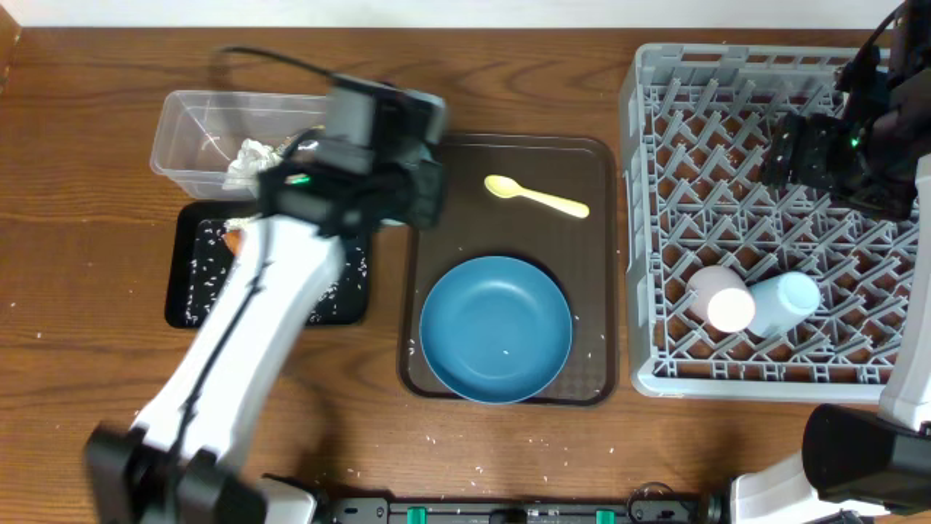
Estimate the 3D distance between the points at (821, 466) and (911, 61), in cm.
30.3
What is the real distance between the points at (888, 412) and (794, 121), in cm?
28.3
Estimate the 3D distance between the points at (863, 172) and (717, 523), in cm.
38.7
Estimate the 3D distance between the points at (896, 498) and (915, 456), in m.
0.086
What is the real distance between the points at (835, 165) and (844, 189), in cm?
2.6
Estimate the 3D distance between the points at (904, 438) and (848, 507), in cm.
14.5
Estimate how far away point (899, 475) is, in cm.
40.0
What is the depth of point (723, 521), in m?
0.692
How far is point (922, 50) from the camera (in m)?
0.482
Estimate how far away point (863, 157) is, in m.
0.532
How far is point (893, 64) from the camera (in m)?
0.501
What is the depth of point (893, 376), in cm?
44.0
